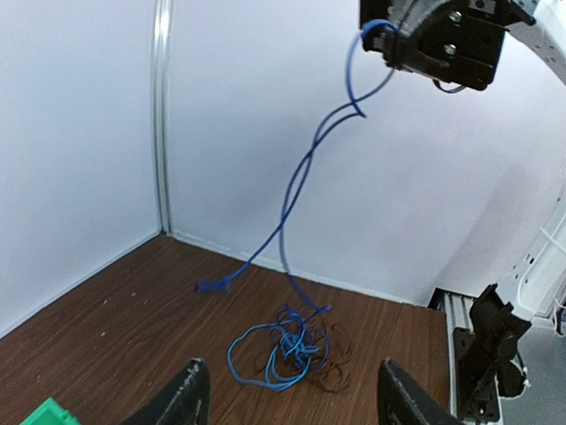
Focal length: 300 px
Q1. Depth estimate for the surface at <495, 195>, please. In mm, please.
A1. 471 mm.

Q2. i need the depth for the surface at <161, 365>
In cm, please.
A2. 37.5 cm.

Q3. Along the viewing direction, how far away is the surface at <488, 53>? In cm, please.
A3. 13.9 cm.

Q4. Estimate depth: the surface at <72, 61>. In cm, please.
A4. 40.5 cm.

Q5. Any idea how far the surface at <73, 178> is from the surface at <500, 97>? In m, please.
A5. 0.818 m.

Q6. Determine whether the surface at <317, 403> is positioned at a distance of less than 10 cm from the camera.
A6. No.

